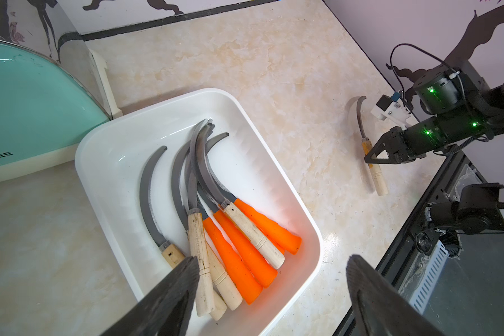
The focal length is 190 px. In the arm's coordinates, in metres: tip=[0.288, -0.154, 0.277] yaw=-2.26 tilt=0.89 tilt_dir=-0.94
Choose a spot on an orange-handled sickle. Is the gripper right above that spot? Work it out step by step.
Orange-handled sickle: pixel (249, 287)
Spot straight below the gripper: (229, 249)
Offset right in the image ≈ 0.035 m
Offset up in the image ≈ -0.053 m
Image right, in the arm's axes = (cos(yaw), sin(yaw)) = (cos(-2.26), sin(-2.26)) = (-0.636, -0.772)
Image up, in the arm's axes = (-sin(yaw), cos(yaw)) = (0.772, -0.636)
Move = offset right × image right + offset up × image up = 0.035 × (-0.636, -0.772) + (-0.053) × (0.772, -0.636) = (-0.063, 0.007) m
New position = tip + move = (0.288, -0.154) + (-0.063, 0.007) = (0.225, -0.147) m
Distance to move = √((-0.063)² + 0.007²) = 0.063 m
Lined up (within 0.02 m)? 0.063 ≥ 0.02, so no
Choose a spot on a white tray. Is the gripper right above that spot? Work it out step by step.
White tray: pixel (116, 148)
Spot straight below the gripper: (229, 249)
Offset right in the image ≈ -0.188 m
Offset up in the image ≈ 0.140 m
Image right, in the arm's axes = (cos(yaw), sin(yaw)) = (cos(-2.26), sin(-2.26)) = (-0.636, -0.772)
Image up, in the arm's axes = (-sin(yaw), cos(yaw)) = (0.772, -0.636)
Move = offset right × image right + offset up × image up = -0.188 × (-0.636, -0.772) + 0.140 × (0.772, -0.636) = (0.228, 0.056) m
New position = tip + move = (0.288, -0.154) + (0.228, 0.056) = (0.516, -0.098) m
Distance to move = √(0.228² + 0.056²) = 0.235 m
Lined up (within 0.02 m)? 0.235 ≥ 0.02, so no
